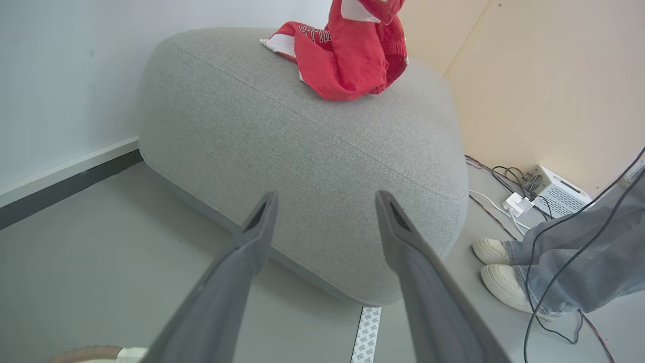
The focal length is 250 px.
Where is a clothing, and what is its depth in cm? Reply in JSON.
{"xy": [350, 54], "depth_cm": 33.6}
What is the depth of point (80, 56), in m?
0.353
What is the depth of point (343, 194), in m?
0.327
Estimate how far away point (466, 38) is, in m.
1.085
